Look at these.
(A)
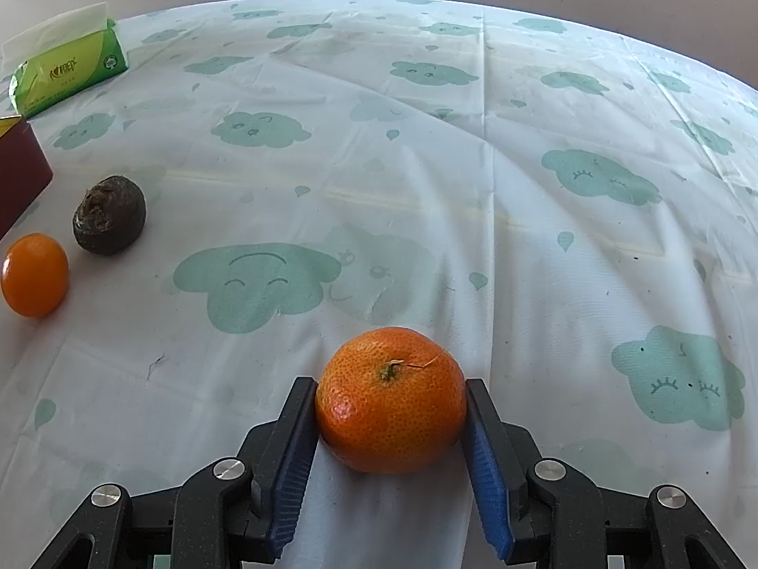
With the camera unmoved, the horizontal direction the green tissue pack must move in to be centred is right.
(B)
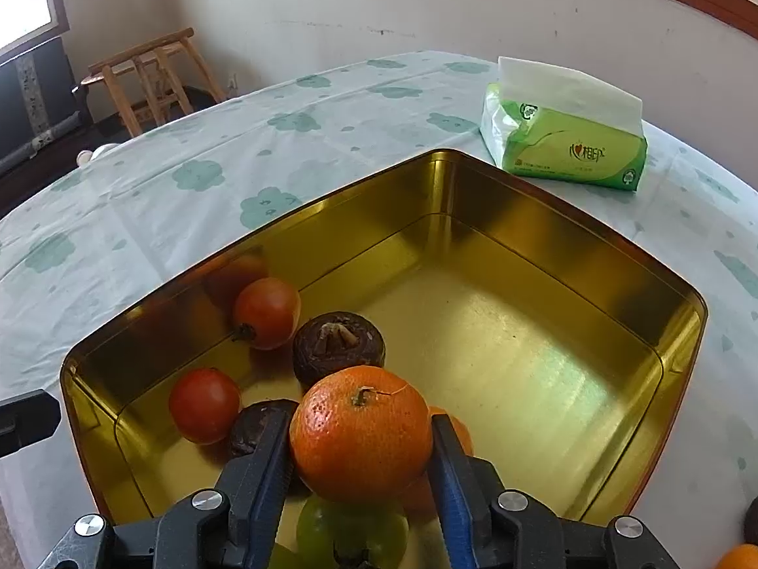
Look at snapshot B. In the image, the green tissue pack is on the right.
